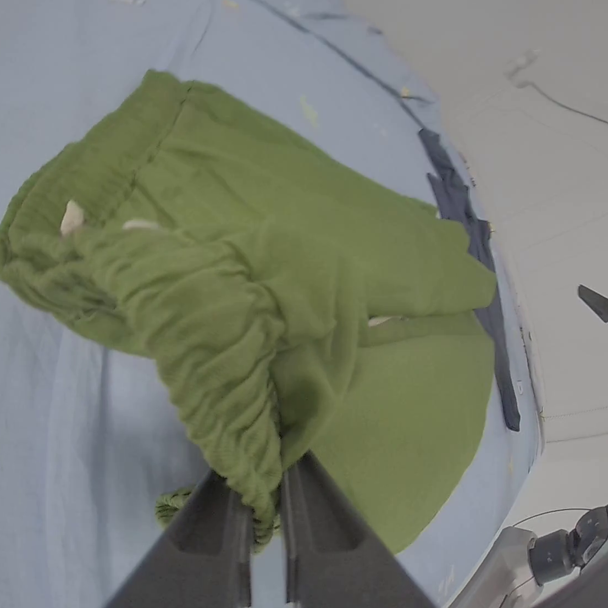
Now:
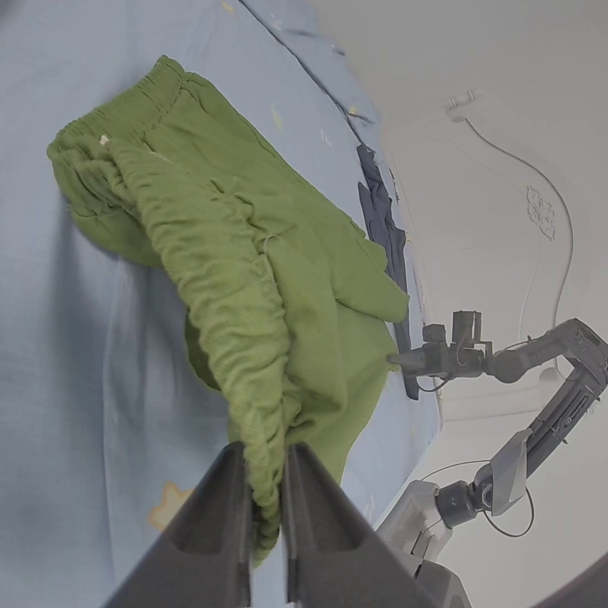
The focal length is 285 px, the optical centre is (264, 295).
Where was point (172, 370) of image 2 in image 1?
[143, 496]
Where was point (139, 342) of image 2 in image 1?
[88, 466]
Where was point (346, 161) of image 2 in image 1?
[409, 151]
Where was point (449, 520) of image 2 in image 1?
[541, 577]
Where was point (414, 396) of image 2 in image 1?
[514, 426]
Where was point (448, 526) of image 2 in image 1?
[539, 583]
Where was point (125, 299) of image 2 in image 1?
[64, 411]
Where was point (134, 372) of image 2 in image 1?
[85, 505]
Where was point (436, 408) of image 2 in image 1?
[536, 429]
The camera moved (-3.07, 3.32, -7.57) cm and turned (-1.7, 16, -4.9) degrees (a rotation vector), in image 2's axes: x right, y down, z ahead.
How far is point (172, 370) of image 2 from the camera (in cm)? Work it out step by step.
In image 1: (143, 496)
Lens distortion: too large to triangulate
Depth: about 15.8 cm
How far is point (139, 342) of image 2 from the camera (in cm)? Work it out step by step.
In image 1: (88, 466)
Lens distortion: too large to triangulate
Depth: about 14.5 cm
